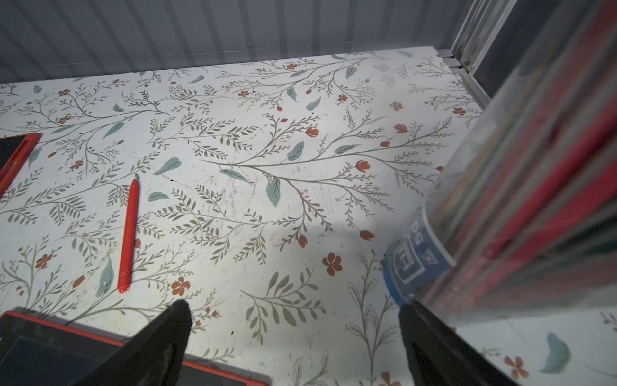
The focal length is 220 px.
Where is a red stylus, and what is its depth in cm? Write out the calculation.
Location: (133, 190)
Edges: (122, 293), (134, 179)
Apparent size = √((134 − 122)² + (293 − 179)²) = 115 px
Real size ≈ 10.9 cm
Distance = focal length × real size / apparent size = 220 × 10.9 / 115 = 20.9 cm
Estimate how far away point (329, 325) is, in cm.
15.8
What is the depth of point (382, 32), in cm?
35.7
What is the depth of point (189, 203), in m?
0.220
